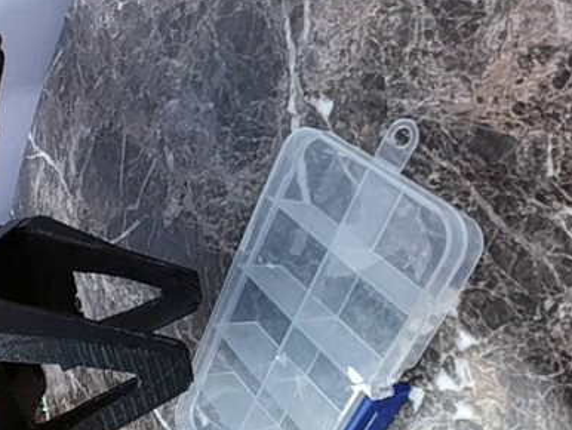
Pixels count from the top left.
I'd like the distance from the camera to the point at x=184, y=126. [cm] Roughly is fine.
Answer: Its depth is about 24 cm.
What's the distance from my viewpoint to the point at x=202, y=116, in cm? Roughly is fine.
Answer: Roughly 23 cm.
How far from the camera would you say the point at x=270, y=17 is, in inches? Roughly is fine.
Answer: Approximately 8 in.
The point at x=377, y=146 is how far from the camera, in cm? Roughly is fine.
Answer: 15 cm.
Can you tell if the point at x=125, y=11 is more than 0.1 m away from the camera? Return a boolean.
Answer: true
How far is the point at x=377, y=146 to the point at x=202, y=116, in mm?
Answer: ~101 mm
